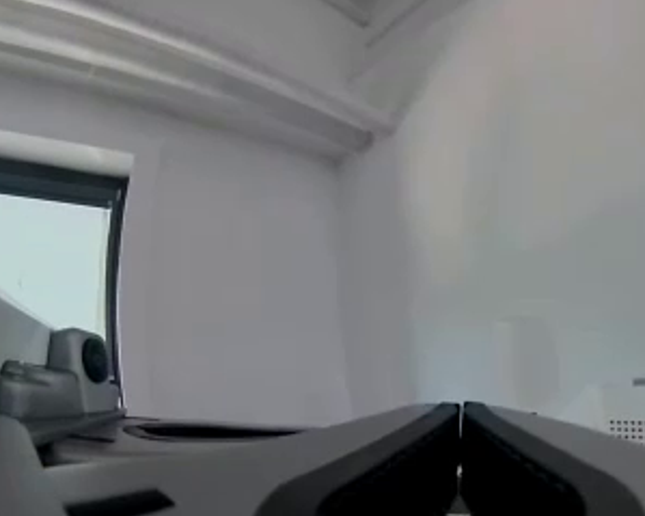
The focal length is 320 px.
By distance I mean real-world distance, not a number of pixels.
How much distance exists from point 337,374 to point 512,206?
130.5cm

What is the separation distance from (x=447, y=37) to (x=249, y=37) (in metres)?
1.18

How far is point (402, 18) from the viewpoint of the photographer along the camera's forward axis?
183.8 cm

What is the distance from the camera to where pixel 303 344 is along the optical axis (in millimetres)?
1770

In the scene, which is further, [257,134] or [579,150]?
[257,134]

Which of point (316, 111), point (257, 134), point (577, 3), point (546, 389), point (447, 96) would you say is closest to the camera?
point (546, 389)

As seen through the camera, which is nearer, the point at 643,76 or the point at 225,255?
the point at 643,76

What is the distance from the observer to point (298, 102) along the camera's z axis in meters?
1.50

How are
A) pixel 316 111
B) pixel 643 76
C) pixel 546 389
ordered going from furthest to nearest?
1. pixel 316 111
2. pixel 643 76
3. pixel 546 389

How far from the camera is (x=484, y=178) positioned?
3.624 ft

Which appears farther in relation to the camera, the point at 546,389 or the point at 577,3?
the point at 577,3

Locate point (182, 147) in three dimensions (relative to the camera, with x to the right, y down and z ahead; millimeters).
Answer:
(-714, -519, 1661)

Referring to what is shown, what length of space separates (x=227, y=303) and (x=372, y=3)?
2340 mm

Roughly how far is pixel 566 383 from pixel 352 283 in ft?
3.94

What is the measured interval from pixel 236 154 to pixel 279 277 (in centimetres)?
67.5

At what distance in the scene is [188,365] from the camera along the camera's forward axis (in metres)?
1.52

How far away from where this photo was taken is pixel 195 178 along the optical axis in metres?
1.67

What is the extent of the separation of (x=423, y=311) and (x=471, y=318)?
9.81 inches

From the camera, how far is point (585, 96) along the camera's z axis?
0.76m

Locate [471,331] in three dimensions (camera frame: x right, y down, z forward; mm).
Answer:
(541, 289, 1126)

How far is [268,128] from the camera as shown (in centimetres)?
174.2

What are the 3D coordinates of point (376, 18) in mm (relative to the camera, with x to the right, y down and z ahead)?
(252, -1745, 2084)

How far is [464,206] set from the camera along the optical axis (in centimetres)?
118.2
